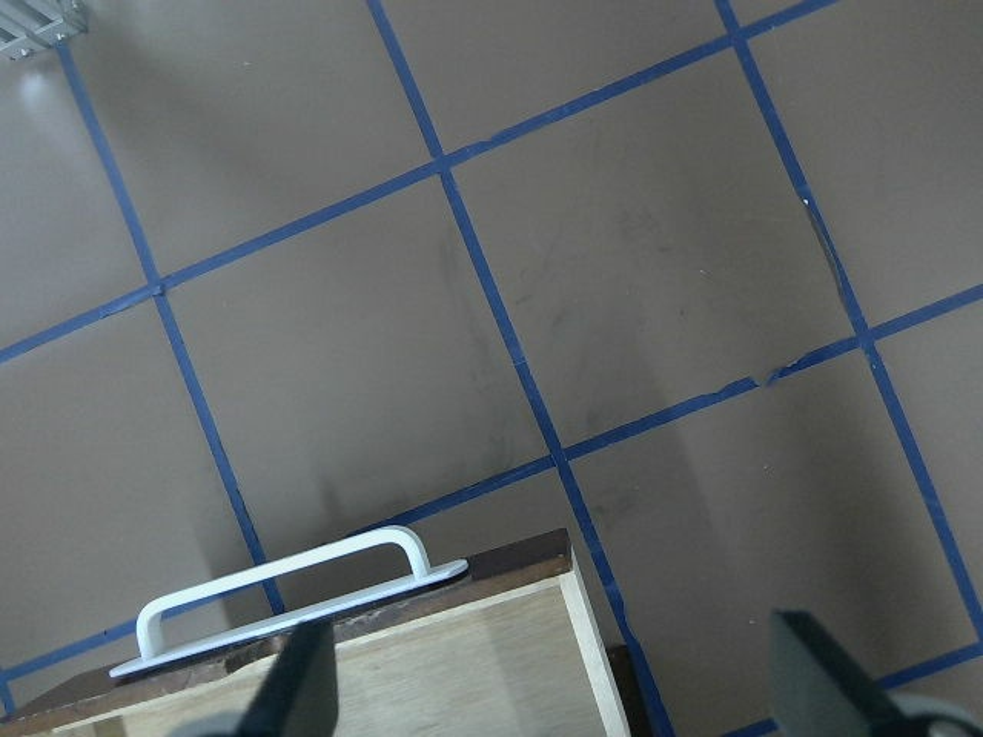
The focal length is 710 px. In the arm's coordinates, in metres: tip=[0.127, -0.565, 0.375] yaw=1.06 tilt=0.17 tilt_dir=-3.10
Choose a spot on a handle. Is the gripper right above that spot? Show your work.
Handle: at (387, 536)
Spot straight below the gripper: (558, 471)
Error right in the picture ≈ -0.092 m
Error up in the picture ≈ -0.020 m
Picture right, in the arm's axes = (cos(yaw), sin(yaw)) = (cos(1.06), sin(1.06)) = (0.489, 0.872)
Picture up, in the arm's axes = (-sin(yaw), cos(yaw)) = (-0.872, 0.489)
Move = error right × picture right + error up × picture up = -0.092 × (0.489, 0.872) + (-0.020) × (-0.872, 0.489) = (-0.028, -0.090) m
Goal = tip + move = (0.127, -0.565) + (-0.028, -0.090) = (0.099, -0.655) m
Distance to move = √((-0.028)² + (-0.090)²) = 0.094 m
Lined up (within 0.02 m)? 0.094 ≥ 0.02, so no
